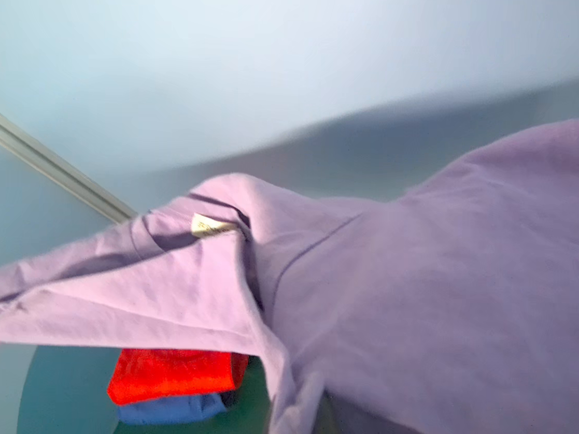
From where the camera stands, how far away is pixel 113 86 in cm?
43.4

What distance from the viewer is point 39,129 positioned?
0.61 metres

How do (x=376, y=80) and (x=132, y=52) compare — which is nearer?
(x=376, y=80)

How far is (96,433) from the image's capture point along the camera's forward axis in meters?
0.71

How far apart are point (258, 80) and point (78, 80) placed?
0.27m

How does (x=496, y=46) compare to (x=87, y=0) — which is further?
(x=87, y=0)

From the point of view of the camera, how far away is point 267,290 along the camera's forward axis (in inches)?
6.65

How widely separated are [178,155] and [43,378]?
486 millimetres

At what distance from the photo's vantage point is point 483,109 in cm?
28.7

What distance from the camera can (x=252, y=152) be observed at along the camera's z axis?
1.474ft

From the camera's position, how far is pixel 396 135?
34.2cm

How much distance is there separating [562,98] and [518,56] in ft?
0.16

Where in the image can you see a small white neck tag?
(211, 229)

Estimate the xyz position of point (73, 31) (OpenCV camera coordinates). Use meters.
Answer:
(-0.236, -0.190, 0.376)

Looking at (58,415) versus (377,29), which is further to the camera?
(58,415)

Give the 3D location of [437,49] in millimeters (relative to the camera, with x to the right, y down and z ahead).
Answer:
(111, -117, 259)

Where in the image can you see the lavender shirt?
[490,299]

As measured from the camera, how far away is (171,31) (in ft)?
1.09

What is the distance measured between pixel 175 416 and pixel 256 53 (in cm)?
54.5
